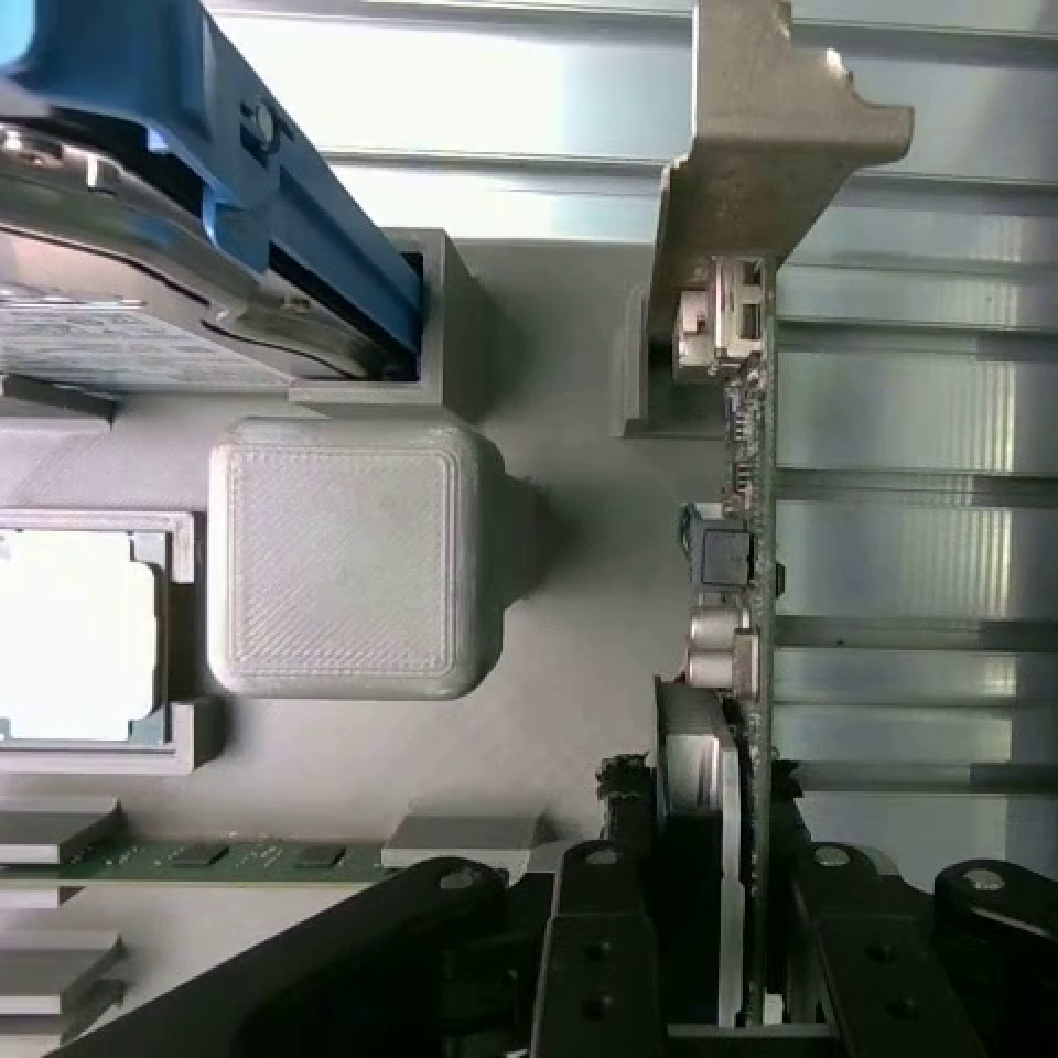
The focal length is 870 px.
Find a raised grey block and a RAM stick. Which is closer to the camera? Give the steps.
Raised grey block: at (355, 549), depth ≈ 8.6 cm
RAM stick: at (212, 856), depth ≈ 21.0 cm
Compare the depths: 8.6 < 21.0
Closer: raised grey block
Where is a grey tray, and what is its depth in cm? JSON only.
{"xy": [567, 730], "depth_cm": 22.9}
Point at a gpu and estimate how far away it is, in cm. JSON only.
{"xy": [746, 549], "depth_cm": 13.3}
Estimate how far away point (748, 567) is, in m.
0.133
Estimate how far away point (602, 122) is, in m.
0.229
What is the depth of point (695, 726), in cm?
13.3
